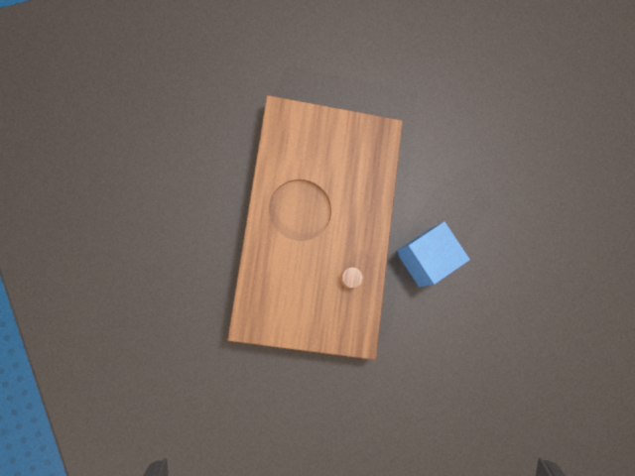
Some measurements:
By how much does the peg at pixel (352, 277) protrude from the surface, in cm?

about 0.7 cm

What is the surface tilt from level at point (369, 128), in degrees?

about 0 degrees

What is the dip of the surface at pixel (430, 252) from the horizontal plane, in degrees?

about 0 degrees

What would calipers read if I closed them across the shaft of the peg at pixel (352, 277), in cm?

about 1.2 cm

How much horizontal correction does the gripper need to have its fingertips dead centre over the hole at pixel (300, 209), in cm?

about 9.6 cm

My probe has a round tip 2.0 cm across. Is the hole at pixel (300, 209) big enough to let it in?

yes

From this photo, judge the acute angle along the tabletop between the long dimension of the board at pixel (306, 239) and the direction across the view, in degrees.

about 82 degrees

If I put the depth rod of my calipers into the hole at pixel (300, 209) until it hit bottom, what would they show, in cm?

about 0.4 cm

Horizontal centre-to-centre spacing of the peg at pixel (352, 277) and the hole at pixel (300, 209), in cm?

about 5.1 cm

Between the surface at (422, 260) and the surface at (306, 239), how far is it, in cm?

about 7.1 cm

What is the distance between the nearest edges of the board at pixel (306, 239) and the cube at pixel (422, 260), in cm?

about 0.9 cm

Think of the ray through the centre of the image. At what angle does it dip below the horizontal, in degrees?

about 78 degrees

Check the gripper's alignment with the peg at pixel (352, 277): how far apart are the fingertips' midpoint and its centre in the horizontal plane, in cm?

about 6.7 cm

